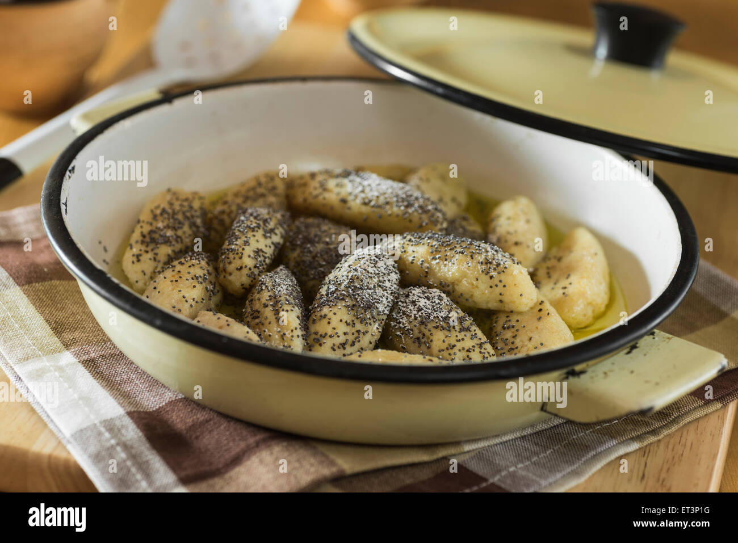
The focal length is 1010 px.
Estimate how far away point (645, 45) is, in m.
0.487
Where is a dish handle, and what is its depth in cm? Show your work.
Pixel: (637, 380)
Edges: (541, 408), (722, 355)
Apparent size = √((722 − 541)² + (408 − 355)²) = 189 px
Actual size ≈ 6.3 cm
Depth = focal length × actual size ÷ apparent size = 1010 × 6.3 ÷ 189 = 33.7 cm
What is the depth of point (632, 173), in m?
0.455
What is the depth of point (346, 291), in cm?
37.6
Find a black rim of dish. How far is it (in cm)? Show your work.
Pixel: (334, 364)
Edges: (54, 249), (657, 324)
Apparent size = √((657 − 54)² + (324 − 249)²) = 608 px
Actual size ≈ 19.3 cm
Depth = focal length × actual size ÷ apparent size = 1010 × 19.3 ÷ 608 = 32.1 cm
